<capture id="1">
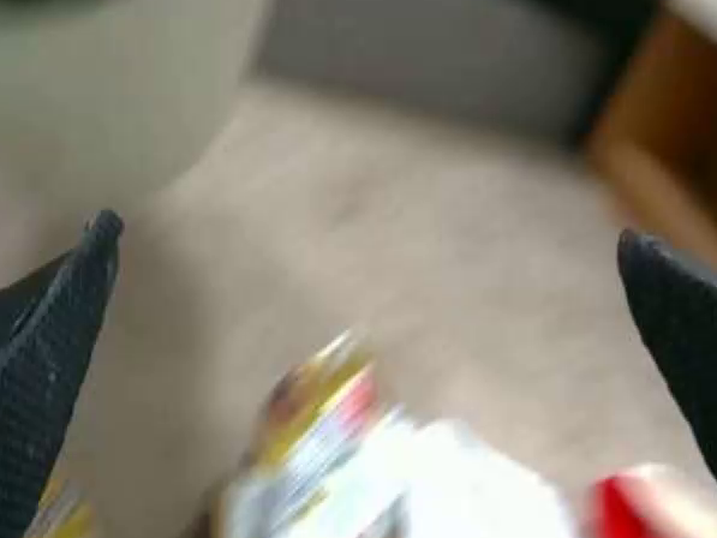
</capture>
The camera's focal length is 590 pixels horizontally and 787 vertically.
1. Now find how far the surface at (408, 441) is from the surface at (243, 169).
approx 27.2 cm
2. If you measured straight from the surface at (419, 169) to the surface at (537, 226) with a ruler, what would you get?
approx 16.8 cm
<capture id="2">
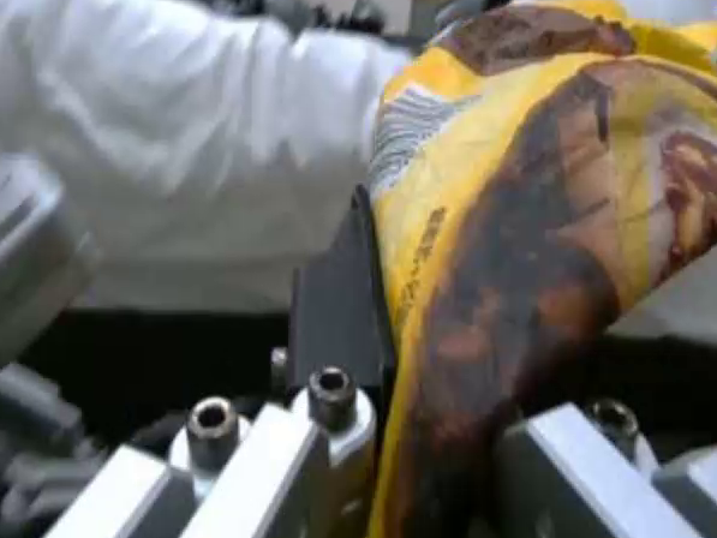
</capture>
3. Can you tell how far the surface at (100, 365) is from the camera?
55.9 cm from the camera.
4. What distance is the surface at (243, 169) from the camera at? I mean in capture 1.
Somewhere near 56.7 cm.
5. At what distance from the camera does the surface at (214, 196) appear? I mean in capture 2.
It's 50.8 cm away.
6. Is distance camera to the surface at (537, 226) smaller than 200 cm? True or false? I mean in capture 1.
true
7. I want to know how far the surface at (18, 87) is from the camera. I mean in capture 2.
About 44.6 cm from the camera.
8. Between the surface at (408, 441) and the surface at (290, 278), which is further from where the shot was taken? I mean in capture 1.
I'd go with the surface at (290, 278).
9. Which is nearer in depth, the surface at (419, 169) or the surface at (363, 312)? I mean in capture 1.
Closer: the surface at (363, 312)
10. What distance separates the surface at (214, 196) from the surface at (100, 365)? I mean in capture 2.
About 18.1 cm apart.
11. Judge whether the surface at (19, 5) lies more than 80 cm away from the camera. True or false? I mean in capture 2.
false
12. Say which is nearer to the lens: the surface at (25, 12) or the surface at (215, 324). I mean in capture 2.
The surface at (25, 12) is nearer the lens.
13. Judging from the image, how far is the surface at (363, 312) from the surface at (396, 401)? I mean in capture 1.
Somewhere around 7.6 cm.
